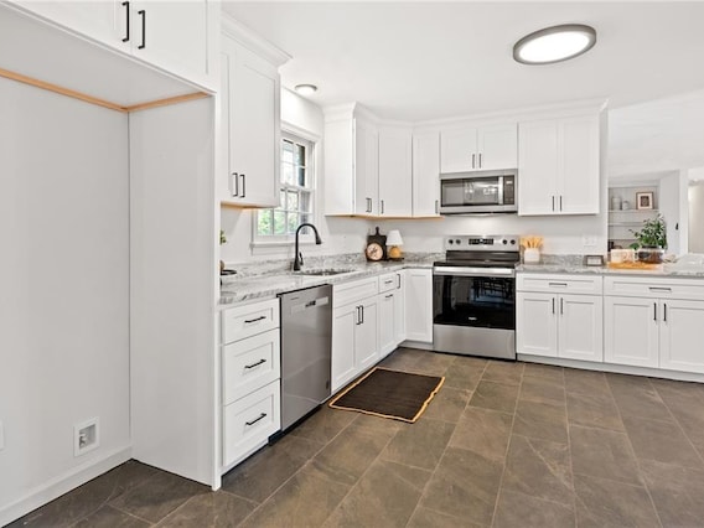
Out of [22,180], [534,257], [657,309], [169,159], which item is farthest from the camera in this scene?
[534,257]

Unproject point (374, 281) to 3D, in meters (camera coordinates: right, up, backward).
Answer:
(0.20, -0.15, -3.68)

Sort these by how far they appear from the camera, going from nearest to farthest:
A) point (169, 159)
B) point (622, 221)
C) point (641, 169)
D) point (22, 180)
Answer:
point (22, 180) → point (169, 159) → point (641, 169) → point (622, 221)

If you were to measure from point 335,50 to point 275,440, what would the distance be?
2.48 m

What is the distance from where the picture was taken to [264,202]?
2779 millimetres

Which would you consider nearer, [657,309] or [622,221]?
[657,309]

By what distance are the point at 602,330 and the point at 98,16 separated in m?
3.99

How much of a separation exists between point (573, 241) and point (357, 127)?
8.09ft

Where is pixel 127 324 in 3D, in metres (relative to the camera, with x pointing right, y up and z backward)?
(-1.16, -0.31, -2.19)

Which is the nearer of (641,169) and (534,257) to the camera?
(534,257)

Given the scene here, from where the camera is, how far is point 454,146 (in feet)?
14.9

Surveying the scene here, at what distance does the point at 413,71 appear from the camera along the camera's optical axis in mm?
3257

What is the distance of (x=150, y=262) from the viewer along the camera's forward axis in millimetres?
2122

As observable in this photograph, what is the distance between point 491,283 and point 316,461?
98.6 inches

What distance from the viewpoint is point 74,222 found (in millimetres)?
1937

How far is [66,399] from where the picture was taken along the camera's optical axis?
1.92 metres

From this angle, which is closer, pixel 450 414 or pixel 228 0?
pixel 228 0

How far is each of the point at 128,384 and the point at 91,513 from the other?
23.7 inches

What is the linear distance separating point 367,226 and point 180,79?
338 cm

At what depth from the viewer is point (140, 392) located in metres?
2.18

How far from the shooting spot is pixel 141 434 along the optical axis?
218cm

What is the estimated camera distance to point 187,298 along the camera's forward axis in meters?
2.01

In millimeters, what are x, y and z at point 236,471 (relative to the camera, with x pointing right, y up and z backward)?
(-573, -1026, -2115)
